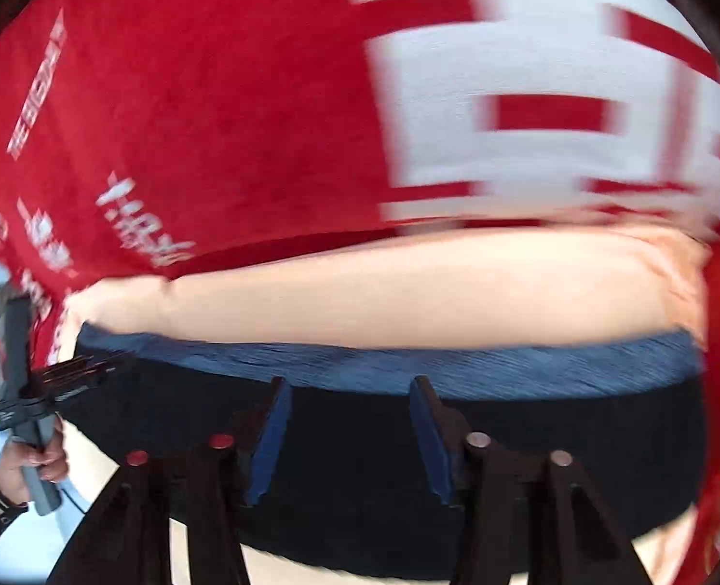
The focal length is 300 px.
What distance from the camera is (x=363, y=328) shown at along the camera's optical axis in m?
0.229

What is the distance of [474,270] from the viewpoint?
21.0 centimetres

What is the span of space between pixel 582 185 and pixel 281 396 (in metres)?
0.200

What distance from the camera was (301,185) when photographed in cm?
17.5

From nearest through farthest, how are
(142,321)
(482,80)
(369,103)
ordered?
1. (482,80)
2. (369,103)
3. (142,321)

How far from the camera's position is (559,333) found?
0.590 ft

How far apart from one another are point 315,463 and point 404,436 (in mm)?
72

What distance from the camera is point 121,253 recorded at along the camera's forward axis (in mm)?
313

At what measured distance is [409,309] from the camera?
0.221m

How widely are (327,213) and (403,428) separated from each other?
16.1cm

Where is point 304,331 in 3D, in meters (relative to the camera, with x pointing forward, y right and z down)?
(0.248, -0.047, 0.033)

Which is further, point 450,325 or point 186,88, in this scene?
point 450,325

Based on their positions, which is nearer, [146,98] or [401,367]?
[146,98]

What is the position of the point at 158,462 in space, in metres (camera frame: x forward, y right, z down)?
(0.064, -0.061, 0.051)

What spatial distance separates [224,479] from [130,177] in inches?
9.40

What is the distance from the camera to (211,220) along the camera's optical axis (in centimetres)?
21.4

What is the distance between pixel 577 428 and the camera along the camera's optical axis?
0.153 metres

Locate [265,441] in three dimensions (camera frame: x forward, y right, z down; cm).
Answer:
(8.3, -3.0, 4.7)

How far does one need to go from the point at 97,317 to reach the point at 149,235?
0.343 m

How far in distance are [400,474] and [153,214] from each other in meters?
0.295

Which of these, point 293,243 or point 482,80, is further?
point 293,243

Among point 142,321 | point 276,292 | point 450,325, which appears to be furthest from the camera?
point 142,321

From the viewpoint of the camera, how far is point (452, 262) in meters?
0.217
